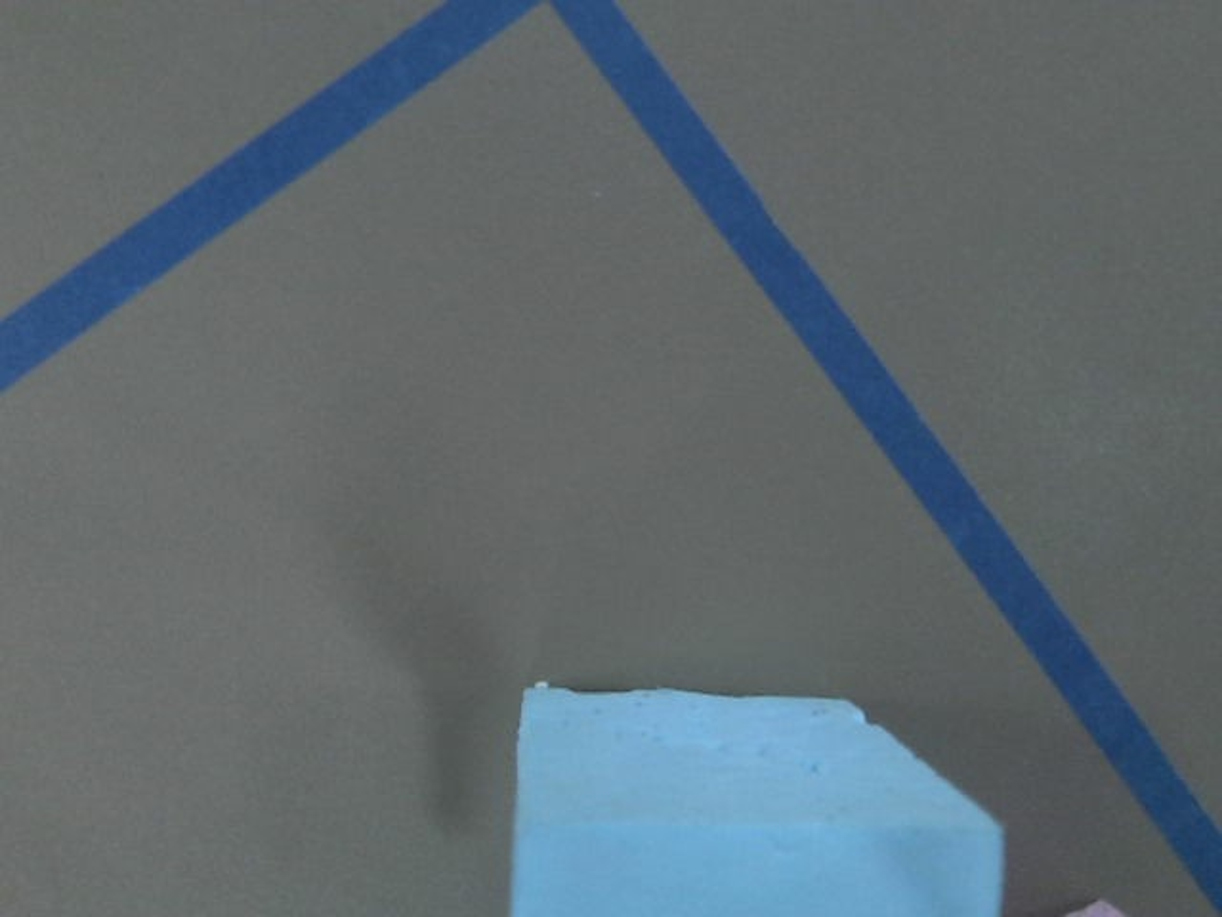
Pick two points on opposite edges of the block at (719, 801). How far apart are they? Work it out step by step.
Physical size ~ 6.0 cm
Endpoints: (518, 801), (970, 801)
Size in the image = 970 - 518 = 452 px
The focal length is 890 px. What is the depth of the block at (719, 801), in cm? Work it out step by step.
Distance from the camera = focal length * physical size / size in the image = 890 * 6.0 / 452 = 11.8 cm
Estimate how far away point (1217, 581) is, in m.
0.177
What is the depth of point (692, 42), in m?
0.166
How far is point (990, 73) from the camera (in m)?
0.172
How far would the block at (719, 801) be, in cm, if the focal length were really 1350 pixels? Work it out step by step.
Distance from the camera = focal length * physical size / size in the image = 1350 * 6.0 / 452 = 17.9 cm
